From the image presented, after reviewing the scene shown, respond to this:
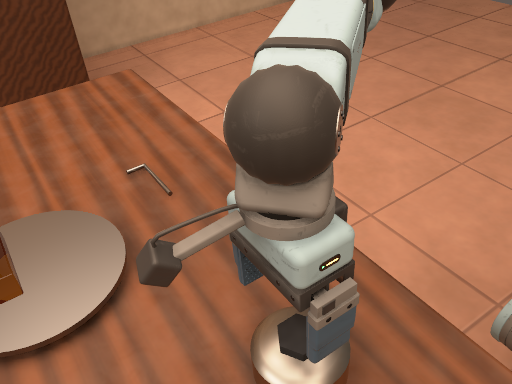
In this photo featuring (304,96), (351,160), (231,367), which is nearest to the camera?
(304,96)

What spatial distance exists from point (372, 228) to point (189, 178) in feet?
3.806

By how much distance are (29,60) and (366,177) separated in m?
1.716

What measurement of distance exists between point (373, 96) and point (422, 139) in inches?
19.20

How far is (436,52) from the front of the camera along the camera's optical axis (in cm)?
303.6

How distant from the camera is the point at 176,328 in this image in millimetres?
542

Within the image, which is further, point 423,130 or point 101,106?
point 423,130

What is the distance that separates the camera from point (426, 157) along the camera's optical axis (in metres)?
2.125

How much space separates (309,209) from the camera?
0.309 m

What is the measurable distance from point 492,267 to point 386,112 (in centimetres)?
110.7

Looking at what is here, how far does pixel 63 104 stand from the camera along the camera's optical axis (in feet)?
3.349

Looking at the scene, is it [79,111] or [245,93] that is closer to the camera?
[245,93]

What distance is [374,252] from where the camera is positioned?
1685 millimetres

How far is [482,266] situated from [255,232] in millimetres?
1505

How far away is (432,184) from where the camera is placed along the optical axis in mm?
1969

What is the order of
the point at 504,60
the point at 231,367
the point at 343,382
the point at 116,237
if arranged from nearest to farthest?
the point at 343,382
the point at 231,367
the point at 116,237
the point at 504,60

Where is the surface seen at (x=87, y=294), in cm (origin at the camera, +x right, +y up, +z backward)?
(-20.2, -12.3, -56.6)

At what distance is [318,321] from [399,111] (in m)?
2.306

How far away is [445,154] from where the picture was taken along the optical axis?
2134mm

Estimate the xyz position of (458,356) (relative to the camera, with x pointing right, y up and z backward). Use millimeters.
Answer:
(210, -171, -491)

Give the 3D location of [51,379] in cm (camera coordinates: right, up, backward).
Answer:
(-21.7, -19.9, -50.1)

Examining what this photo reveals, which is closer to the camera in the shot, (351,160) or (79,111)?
(79,111)

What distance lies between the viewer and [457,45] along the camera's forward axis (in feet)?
10.180
